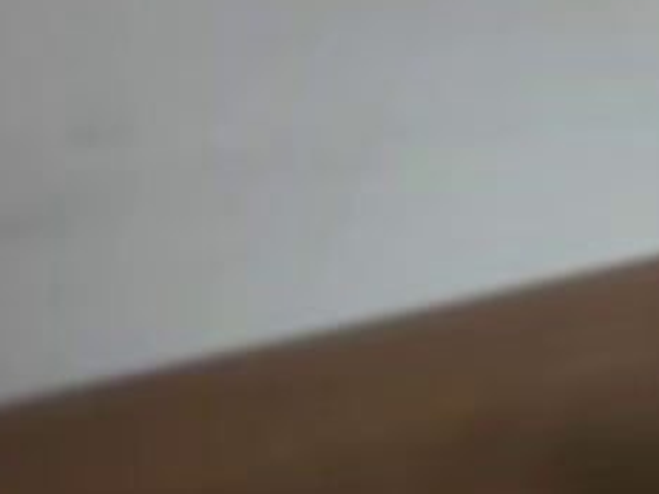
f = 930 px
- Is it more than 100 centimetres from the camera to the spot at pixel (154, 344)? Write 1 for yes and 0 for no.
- 0
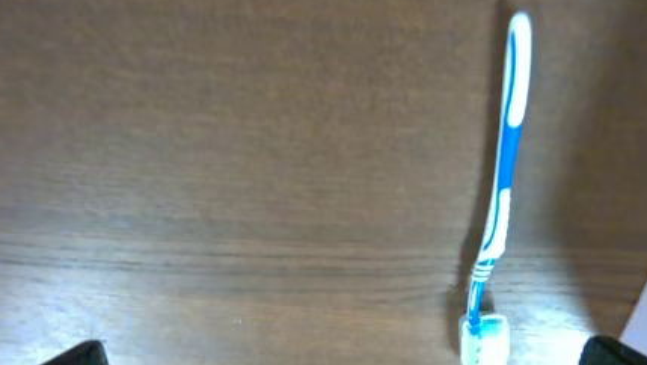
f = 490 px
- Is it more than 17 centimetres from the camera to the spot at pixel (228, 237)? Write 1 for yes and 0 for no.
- 1
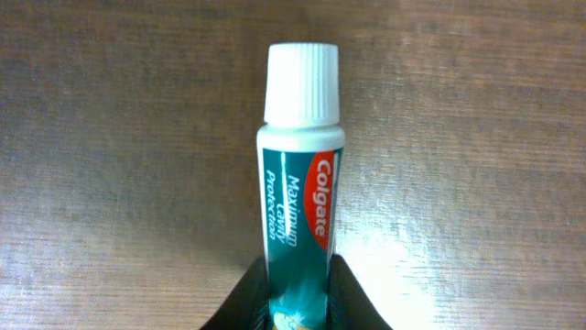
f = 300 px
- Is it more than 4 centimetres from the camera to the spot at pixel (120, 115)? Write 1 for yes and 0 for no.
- 1
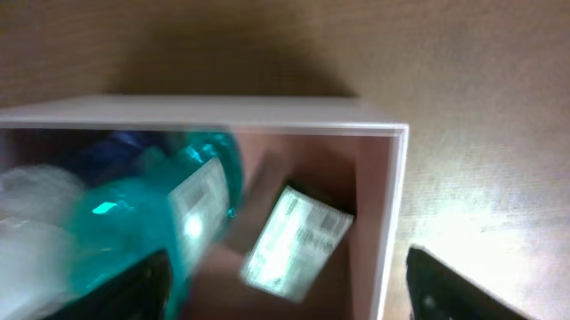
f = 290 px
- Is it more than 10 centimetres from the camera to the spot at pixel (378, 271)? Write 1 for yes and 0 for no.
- 1
